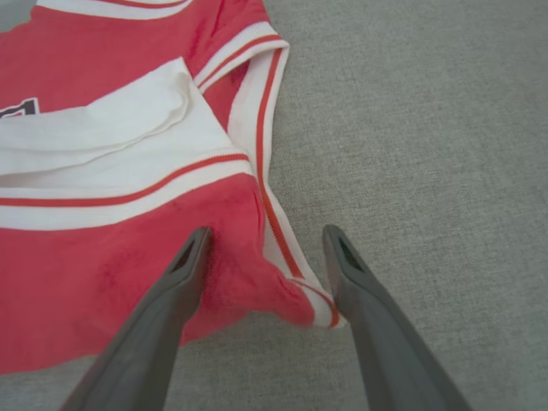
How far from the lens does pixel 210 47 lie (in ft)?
0.55

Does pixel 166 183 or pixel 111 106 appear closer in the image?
pixel 166 183

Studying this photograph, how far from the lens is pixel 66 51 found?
18.9cm

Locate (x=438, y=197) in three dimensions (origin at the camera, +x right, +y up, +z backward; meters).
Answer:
(0.076, 0.004, -0.129)

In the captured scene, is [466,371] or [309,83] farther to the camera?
[309,83]

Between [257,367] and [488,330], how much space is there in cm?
9.6

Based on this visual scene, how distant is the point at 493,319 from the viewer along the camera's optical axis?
109 millimetres

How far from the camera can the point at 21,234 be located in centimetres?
13.3

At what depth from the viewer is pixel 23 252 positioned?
0.427ft

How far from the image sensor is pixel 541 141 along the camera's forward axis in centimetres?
13.7

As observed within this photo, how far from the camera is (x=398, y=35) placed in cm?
17.0

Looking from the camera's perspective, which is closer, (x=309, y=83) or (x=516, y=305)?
(x=516, y=305)

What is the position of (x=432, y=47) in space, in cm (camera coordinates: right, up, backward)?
(9.1, 9.0, -16.4)

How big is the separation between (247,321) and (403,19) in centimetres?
19.5

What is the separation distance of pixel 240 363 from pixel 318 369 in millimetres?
32

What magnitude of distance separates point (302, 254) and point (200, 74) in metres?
0.12

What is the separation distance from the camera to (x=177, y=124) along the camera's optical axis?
0.487ft

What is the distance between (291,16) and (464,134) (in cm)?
12.6

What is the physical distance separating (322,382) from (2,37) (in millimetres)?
307

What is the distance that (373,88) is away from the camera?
0.507 ft

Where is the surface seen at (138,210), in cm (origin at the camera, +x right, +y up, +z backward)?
(-6.4, -0.2, -13.4)
